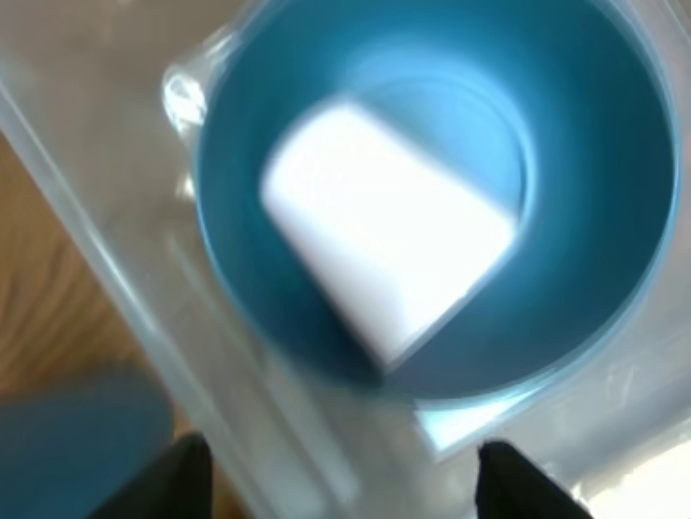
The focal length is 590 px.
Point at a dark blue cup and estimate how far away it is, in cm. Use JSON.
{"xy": [440, 24], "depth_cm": 23.5}
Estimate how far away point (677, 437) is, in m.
0.303
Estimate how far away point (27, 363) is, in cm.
31.9
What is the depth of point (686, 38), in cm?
28.8
